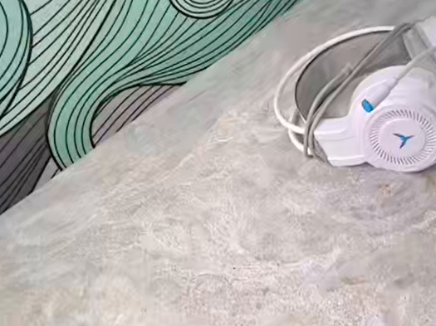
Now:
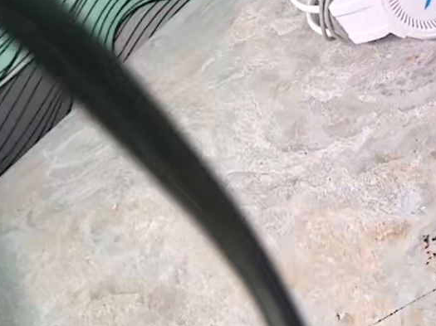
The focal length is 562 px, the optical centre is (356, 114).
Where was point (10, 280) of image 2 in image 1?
out of view
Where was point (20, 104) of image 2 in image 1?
out of view
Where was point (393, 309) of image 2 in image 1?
out of view
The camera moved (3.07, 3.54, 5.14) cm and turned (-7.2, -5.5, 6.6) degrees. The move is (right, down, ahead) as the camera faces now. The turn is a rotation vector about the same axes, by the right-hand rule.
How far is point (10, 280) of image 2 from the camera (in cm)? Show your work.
Match in image 1: out of view, so can't triangulate
Estimated depth ≈ 50.7 cm
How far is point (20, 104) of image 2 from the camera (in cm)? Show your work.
Match in image 1: out of view, so can't triangulate
Estimated depth ≈ 66.9 cm
